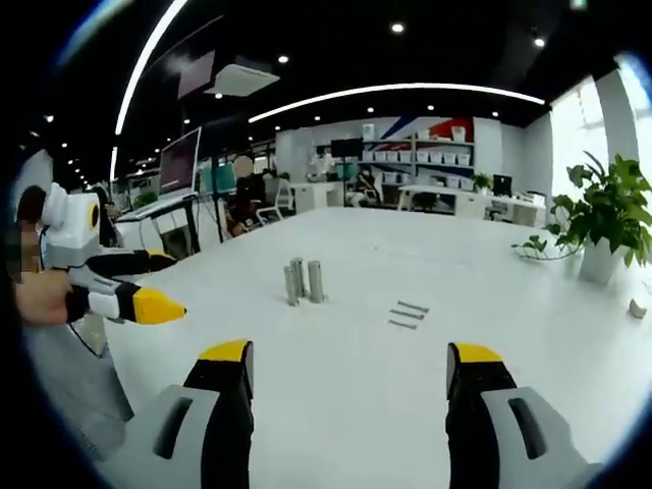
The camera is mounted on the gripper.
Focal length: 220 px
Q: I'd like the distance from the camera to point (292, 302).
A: Approximately 32.9 cm.
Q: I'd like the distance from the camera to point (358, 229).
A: Approximately 75.3 cm.
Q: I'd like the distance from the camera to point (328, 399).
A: Approximately 17.0 cm.
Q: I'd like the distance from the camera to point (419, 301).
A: Approximately 32.6 cm.
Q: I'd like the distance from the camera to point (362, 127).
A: Approximately 512.5 cm.
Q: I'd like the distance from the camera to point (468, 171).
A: Approximately 428.9 cm.
